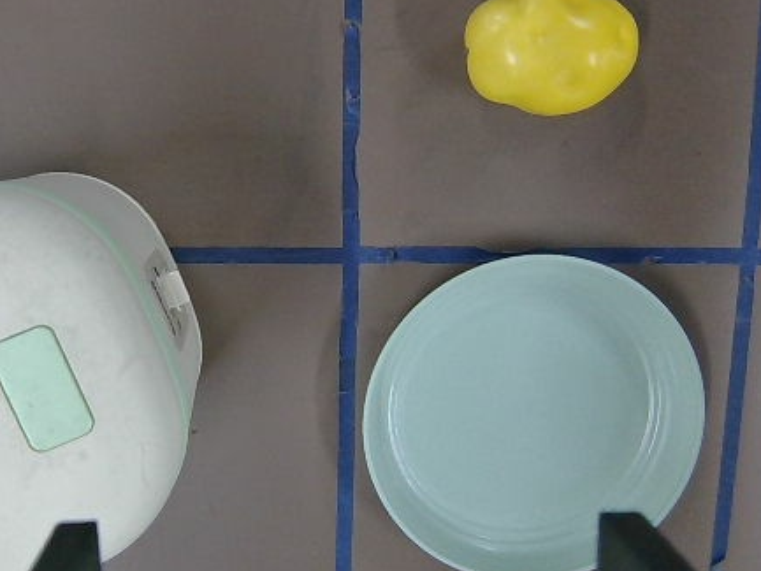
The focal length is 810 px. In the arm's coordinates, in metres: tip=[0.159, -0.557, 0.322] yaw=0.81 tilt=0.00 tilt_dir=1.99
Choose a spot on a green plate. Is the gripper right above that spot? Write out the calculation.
Green plate: pixel (535, 401)
Going straight down, the gripper lands at: (304, 285)
Error right in the picture ≈ 0.140 m
Error up in the picture ≈ -0.074 m
Picture right, in the arm's axes = (cos(yaw), sin(yaw)) = (cos(0.81), sin(0.81)) = (0.689, 0.724)
Picture up, in the arm's axes = (-sin(yaw), cos(yaw)) = (-0.724, 0.689)
Move = error right × picture right + error up × picture up = 0.140 × (0.689, 0.724) + (-0.074) × (-0.724, 0.689) = (0.150, 0.050) m
Goal = tip + move = (0.159, -0.557) + (0.150, 0.050) = (0.309, -0.507) m
Distance to move = √(0.150² + 0.050²) = 0.158 m
Lined up (within 0.02 m)? 0.158 ≥ 0.02, so no
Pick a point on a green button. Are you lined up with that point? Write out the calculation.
Green button: pixel (36, 375)
Going straight down, the gripper lands at: (304, 285)
Error right in the picture ≈ -0.104 m
Error up in the picture ≈ -0.002 m
Picture right, in the arm's axes = (cos(yaw), sin(yaw)) = (cos(0.81), sin(0.81)) = (0.689, 0.724)
Picture up, in the arm's axes = (-sin(yaw), cos(yaw)) = (-0.724, 0.689)
Move = error right × picture right + error up × picture up = -0.104 × (0.689, 0.724) + (-0.002) × (-0.724, 0.689) = (-0.070, -0.077) m
Goal = tip + move = (0.159, -0.557) + (-0.070, -0.077) = (0.089, -0.634) m
Distance to move = √((-0.070)² + (-0.077)²) = 0.104 m
Lined up (within 0.02 m)? 0.104 ≥ 0.02, so no
